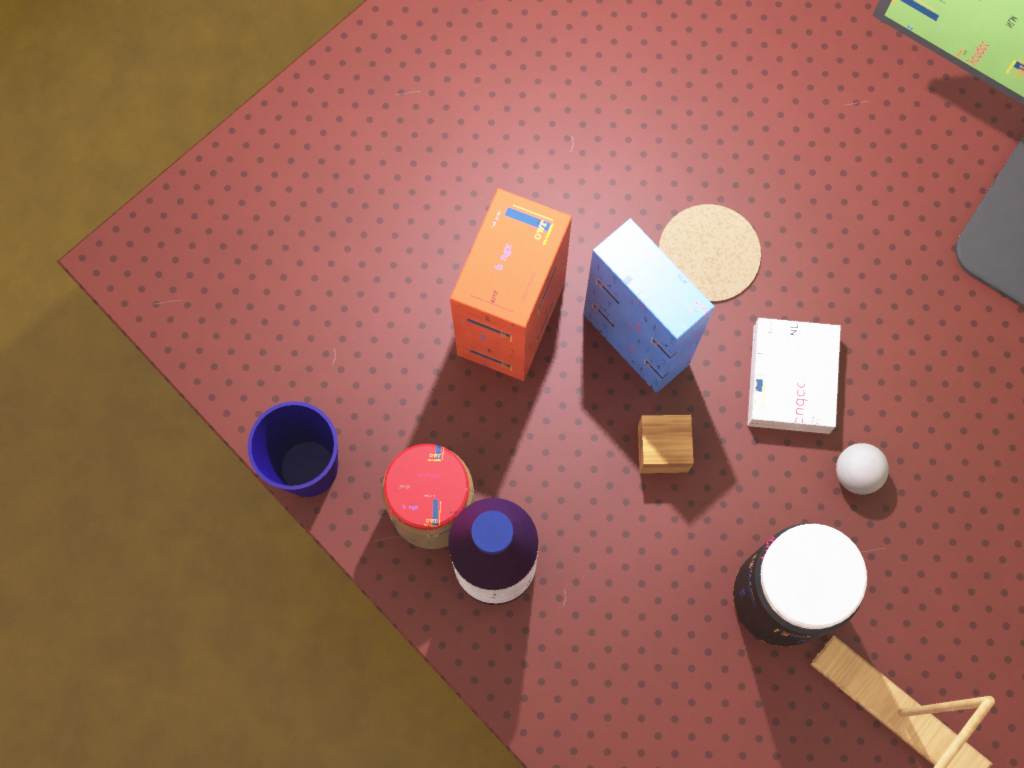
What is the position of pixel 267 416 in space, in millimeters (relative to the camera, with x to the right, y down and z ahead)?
(-195, 26, 1210)

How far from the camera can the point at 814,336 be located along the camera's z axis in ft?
4.235

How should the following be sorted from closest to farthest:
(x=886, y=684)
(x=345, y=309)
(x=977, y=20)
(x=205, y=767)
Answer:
(x=977, y=20) < (x=886, y=684) < (x=345, y=309) < (x=205, y=767)

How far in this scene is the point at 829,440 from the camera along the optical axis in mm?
1298

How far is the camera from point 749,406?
4.262 ft

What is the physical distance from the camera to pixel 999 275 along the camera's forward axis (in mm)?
1323

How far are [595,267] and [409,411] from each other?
224mm

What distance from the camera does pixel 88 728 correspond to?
6.516ft

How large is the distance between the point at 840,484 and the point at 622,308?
253 millimetres

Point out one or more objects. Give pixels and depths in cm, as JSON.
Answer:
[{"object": "jar", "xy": [426, 494], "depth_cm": 118.0}, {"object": "block", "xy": [665, 444], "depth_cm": 125.5}]

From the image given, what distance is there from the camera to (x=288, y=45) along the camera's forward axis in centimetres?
222.3

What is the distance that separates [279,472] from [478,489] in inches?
6.62

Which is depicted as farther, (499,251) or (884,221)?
(884,221)

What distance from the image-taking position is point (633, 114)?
4.499 feet

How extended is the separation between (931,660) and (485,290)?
48.2cm

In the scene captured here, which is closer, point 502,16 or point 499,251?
point 499,251

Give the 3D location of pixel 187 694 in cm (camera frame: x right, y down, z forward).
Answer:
(-42.7, 40.8, 199.6)

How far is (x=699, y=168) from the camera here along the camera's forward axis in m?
1.359
